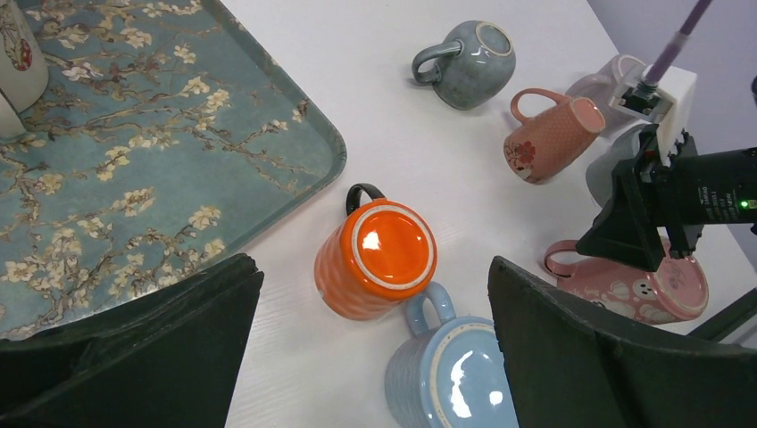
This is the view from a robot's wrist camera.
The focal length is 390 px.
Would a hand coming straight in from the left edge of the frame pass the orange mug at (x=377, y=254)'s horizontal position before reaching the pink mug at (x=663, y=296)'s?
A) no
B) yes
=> B
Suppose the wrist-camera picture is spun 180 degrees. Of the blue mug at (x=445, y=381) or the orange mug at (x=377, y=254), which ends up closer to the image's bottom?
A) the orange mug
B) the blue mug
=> A
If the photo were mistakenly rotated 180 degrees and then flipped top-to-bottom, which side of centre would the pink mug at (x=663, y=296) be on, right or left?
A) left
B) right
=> A
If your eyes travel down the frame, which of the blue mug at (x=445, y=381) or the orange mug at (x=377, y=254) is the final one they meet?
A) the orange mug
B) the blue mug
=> B
